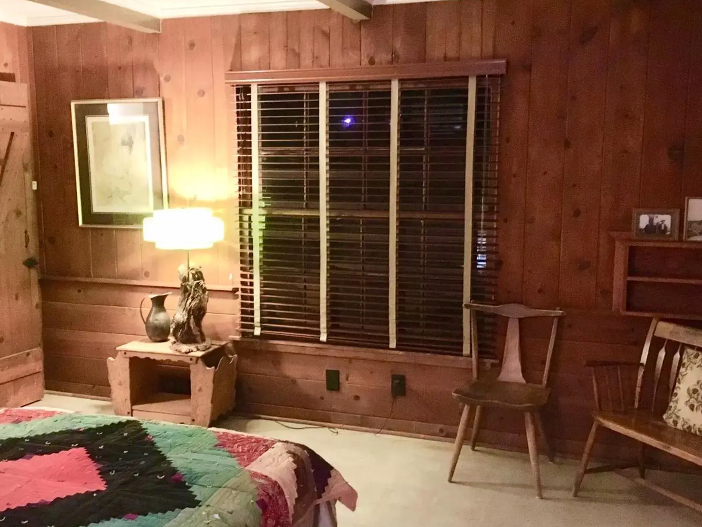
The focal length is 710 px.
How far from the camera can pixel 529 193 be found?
12.5ft

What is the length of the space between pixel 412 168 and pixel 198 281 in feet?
4.61

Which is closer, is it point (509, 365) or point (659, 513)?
point (659, 513)

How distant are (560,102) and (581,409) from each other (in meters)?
1.62

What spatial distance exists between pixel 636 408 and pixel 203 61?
309 centimetres

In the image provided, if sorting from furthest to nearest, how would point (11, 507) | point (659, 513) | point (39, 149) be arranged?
point (39, 149) → point (659, 513) → point (11, 507)

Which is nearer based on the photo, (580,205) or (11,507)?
(11,507)

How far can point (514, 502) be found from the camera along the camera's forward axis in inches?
130

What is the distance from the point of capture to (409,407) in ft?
13.5

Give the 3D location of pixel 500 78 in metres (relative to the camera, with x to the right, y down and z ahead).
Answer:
(0.79, -0.97, 3.77)

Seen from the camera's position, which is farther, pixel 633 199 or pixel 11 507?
pixel 633 199

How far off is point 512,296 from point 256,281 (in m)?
1.51

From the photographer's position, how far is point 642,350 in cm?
354

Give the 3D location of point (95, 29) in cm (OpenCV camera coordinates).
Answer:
(-164, -150, 450)

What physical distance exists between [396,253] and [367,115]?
79cm

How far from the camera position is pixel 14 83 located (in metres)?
4.31

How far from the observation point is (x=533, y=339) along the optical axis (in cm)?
387

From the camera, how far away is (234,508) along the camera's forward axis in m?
2.09

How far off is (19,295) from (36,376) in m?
0.56

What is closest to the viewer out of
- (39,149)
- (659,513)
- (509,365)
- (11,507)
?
(11,507)

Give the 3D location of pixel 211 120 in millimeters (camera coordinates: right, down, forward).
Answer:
(-852, -874, 4318)

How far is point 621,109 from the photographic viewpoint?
363cm

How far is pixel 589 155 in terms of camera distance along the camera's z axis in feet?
12.1
